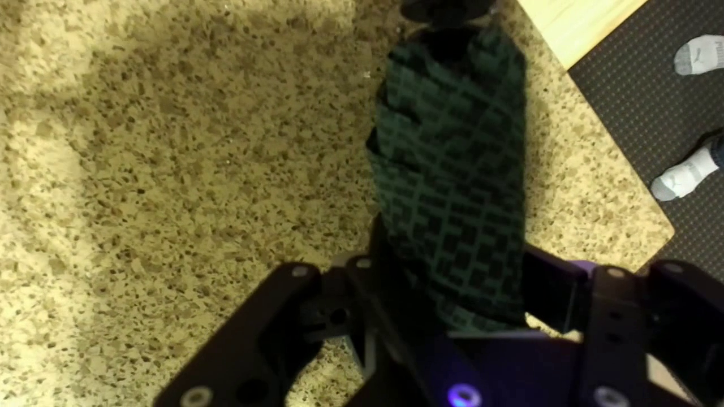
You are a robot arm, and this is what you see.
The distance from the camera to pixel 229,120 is 20 centimeters.
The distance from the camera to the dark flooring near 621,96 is 99 centimeters.
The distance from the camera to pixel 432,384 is 7 centimeters.
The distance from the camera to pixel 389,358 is 9 centimeters.
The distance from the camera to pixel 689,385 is 10 centimeters.
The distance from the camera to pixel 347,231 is 22 centimeters.
